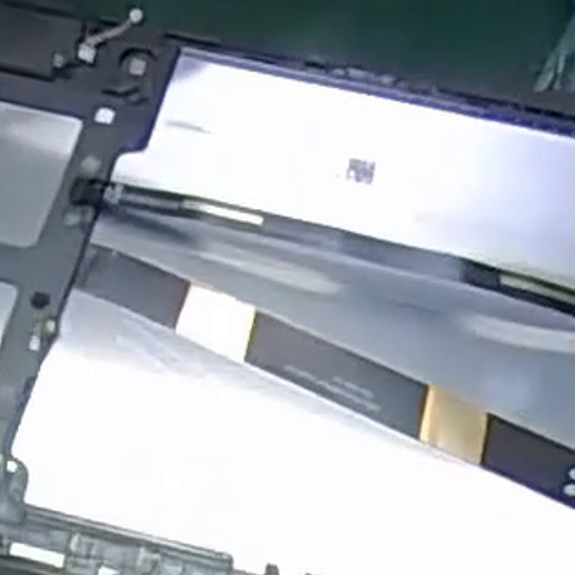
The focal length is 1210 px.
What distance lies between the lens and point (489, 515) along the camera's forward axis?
33.7cm

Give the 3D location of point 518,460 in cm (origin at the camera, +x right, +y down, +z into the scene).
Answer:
(5.5, 4.1, 29.1)

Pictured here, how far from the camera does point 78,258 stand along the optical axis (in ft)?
1.021

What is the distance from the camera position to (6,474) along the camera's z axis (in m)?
0.286

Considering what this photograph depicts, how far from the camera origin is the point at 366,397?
29.7 centimetres

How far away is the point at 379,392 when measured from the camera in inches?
11.71

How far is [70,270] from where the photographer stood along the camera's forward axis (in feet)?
1.019

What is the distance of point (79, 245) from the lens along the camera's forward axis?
312 mm

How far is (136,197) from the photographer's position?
0.312 metres

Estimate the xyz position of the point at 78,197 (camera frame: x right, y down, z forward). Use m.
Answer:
(-0.055, -0.024, 0.315)

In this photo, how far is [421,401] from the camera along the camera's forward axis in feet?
0.970
